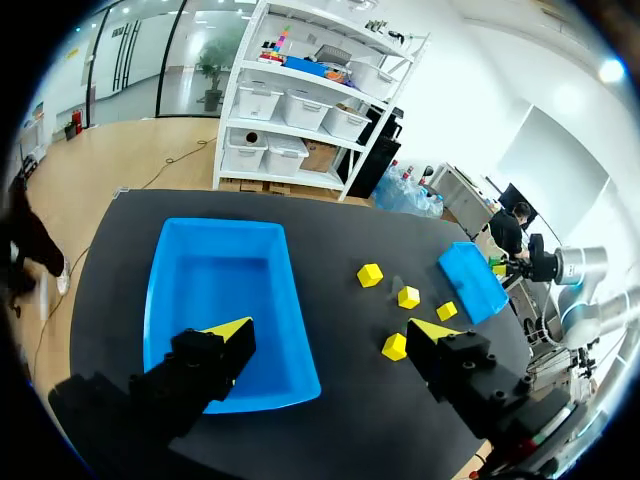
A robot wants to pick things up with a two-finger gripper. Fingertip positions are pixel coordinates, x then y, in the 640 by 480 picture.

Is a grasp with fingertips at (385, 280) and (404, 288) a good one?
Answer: No

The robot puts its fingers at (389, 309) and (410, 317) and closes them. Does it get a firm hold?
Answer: No

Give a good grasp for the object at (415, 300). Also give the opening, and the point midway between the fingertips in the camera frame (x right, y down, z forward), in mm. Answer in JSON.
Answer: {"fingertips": [[391, 298], [419, 309]], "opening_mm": 71, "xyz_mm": [147, 115, 375]}

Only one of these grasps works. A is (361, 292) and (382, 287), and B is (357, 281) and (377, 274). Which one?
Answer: B

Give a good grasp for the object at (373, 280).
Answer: [[352, 281], [385, 282]]

